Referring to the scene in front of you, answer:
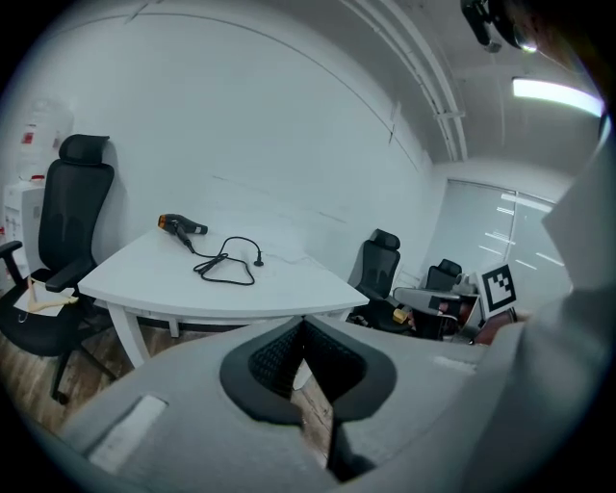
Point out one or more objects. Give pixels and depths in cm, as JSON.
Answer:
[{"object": "dryer", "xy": [181, 225], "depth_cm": 52.8}]

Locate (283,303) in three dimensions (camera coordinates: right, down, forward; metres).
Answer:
(-0.065, 0.164, 0.383)

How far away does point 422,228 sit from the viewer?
2047 millimetres

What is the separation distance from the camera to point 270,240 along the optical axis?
3.065 feet

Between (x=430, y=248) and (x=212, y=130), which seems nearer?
(x=212, y=130)

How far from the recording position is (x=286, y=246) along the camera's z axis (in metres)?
1.009

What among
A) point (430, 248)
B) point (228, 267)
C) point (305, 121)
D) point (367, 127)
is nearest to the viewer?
point (228, 267)

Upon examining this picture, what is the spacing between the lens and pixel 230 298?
0.325 metres

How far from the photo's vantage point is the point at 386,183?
1366mm

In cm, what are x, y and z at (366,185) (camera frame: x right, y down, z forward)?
(54.4, -54.8, 122.3)

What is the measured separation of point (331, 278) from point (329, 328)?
637 millimetres

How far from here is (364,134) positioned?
105.6 centimetres

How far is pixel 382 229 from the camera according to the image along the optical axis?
153.6 centimetres

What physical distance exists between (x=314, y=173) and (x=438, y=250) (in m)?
2.231

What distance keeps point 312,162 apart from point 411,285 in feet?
7.642

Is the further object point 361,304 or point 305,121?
point 305,121

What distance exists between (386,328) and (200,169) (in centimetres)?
163.9

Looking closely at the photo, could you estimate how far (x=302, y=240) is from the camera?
1.057 metres
